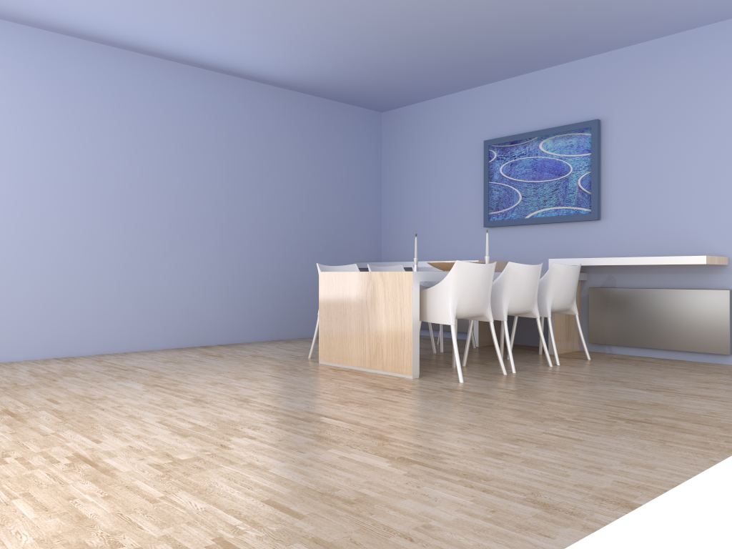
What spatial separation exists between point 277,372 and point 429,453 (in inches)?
88.2

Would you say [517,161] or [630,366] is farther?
[517,161]

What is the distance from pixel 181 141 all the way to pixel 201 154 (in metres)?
0.23

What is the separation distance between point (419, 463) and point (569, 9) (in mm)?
3874

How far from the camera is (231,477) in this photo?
2160mm

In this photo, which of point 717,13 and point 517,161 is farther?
point 517,161

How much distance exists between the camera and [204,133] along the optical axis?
6.18 m

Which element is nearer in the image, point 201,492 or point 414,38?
point 201,492

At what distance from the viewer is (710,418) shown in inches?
121

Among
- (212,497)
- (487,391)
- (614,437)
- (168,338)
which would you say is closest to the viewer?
(212,497)

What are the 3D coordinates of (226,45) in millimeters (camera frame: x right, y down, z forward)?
(-1214, -2000, 5534)

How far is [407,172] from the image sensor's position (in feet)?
24.6

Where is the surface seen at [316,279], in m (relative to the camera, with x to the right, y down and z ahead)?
(-0.56, 0.06, 7.11)

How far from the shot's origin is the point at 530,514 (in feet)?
6.02

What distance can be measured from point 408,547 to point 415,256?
158 inches

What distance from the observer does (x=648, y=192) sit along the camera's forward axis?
541 cm

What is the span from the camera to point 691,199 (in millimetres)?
5152

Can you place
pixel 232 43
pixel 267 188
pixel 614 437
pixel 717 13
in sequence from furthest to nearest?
1. pixel 267 188
2. pixel 232 43
3. pixel 717 13
4. pixel 614 437

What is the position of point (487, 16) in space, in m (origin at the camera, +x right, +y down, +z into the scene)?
(0.94, -2.00, 4.91)

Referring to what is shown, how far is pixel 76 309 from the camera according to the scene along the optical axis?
536cm

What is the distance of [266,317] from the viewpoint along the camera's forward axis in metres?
6.66

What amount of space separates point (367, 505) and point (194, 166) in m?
4.84

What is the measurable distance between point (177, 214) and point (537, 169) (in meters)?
3.47
